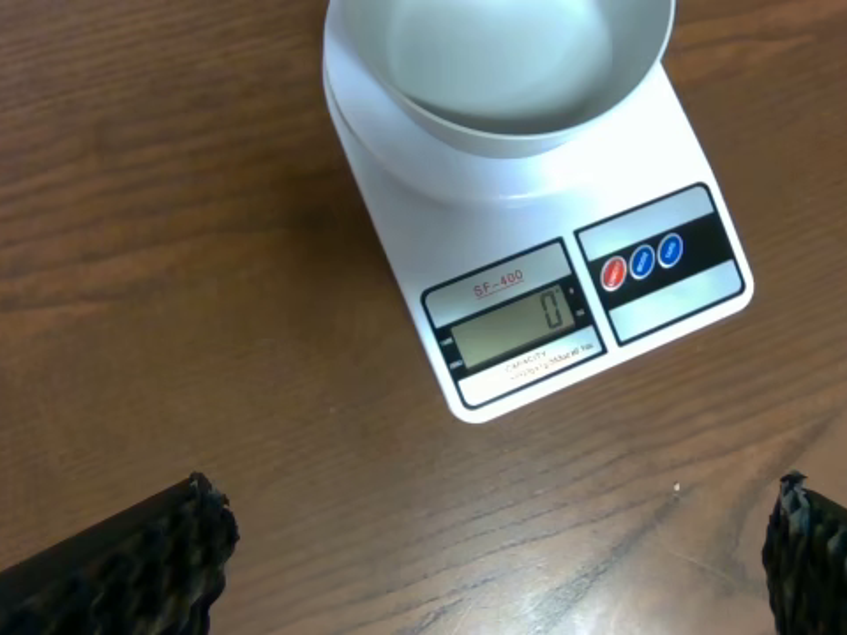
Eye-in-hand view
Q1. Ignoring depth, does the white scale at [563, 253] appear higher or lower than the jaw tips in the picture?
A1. Higher.

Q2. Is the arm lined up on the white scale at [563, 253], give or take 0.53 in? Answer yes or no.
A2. No.

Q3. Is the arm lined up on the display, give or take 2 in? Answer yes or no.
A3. Yes.

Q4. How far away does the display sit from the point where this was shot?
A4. About 10 in.

